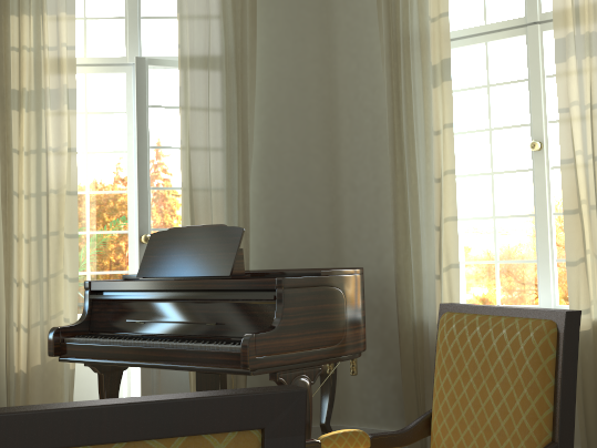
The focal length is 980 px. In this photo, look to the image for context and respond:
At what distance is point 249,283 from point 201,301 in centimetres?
36

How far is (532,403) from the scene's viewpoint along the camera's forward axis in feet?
8.26

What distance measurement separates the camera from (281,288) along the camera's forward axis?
15.1 feet

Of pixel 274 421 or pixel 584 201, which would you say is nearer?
pixel 274 421

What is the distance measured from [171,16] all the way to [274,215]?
1.69 meters

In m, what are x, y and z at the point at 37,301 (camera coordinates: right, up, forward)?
(-1.74, -0.51, 6.54)

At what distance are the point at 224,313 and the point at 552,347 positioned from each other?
101 inches

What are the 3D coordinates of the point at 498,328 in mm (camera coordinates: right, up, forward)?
(548, -285, 2705)

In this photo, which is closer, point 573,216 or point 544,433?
point 544,433

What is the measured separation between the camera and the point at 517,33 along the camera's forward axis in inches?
249

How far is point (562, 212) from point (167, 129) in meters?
2.76

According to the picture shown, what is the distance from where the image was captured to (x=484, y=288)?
6.49m

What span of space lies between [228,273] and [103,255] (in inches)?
94.2

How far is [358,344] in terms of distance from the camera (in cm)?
507

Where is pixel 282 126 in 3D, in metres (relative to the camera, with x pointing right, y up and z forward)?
(-0.11, 0.68, 6.90)

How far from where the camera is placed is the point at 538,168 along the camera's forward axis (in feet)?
20.4

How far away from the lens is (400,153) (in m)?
6.33

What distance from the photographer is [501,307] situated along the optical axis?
2.76 m

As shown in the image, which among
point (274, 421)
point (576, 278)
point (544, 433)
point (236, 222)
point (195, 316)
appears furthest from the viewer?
point (236, 222)

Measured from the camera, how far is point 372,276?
21.9 feet

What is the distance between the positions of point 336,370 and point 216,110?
6.33 feet

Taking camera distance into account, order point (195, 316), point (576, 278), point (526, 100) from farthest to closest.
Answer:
point (526, 100) → point (576, 278) → point (195, 316)

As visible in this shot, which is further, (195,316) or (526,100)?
(526,100)
